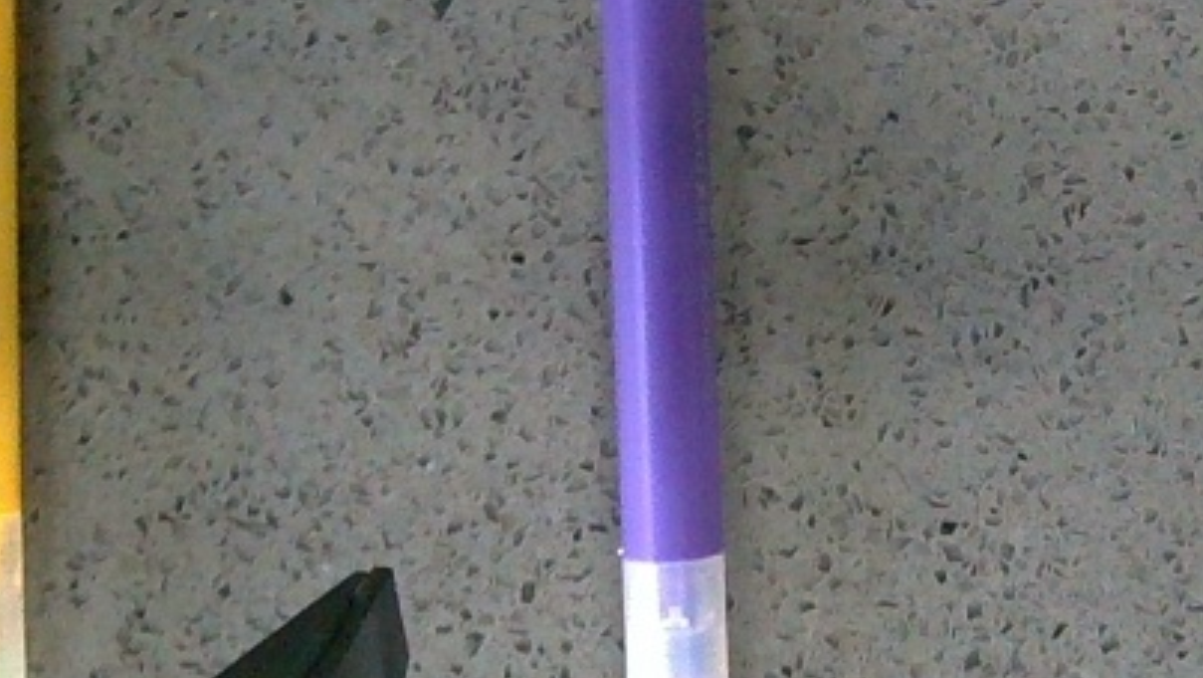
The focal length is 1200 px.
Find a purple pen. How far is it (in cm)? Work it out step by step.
Position in the image: (667, 488)
Opposite edges: (616, 357), (715, 353)
Apparent size = sqrt((715 - 616)^2 + (357 - 353)^2) = 99 px
True size ≈ 1.4 cm
Depth = focal length * true size / apparent size = 1200 * 1.4 / 99 = 17.0 cm
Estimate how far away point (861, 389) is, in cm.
18.6
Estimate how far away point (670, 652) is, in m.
0.169
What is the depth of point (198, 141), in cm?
18.2
